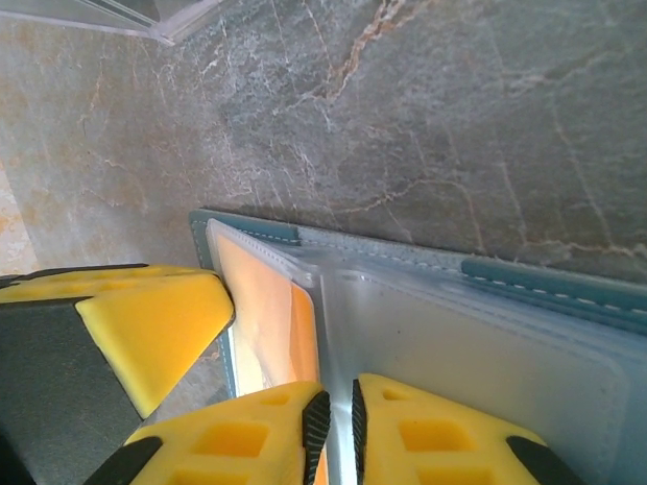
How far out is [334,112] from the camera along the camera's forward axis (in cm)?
8.1

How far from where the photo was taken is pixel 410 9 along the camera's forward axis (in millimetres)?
63

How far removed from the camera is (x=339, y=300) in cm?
8.9

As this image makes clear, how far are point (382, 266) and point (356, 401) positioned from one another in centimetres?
2.8

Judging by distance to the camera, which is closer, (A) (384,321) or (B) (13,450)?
(A) (384,321)

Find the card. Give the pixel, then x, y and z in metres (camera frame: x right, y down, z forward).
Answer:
(269, 306), at (-0.014, 0.017, 0.110)

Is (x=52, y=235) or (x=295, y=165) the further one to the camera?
(x=52, y=235)

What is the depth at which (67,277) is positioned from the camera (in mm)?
133

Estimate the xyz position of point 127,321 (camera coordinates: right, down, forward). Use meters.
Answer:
(-0.051, 0.021, 0.107)

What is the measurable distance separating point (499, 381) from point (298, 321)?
0.05 m

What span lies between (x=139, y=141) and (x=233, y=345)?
0.280 feet

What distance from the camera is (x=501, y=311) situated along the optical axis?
0.07 meters

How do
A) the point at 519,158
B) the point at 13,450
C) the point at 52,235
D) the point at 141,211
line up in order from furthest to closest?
the point at 52,235 > the point at 141,211 > the point at 13,450 > the point at 519,158

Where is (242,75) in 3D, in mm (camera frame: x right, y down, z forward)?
(-19, -40, 98)

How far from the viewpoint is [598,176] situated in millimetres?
52

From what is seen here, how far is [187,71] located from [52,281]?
0.08m

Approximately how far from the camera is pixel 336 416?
10.0 cm

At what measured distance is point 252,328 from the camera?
0.410 ft
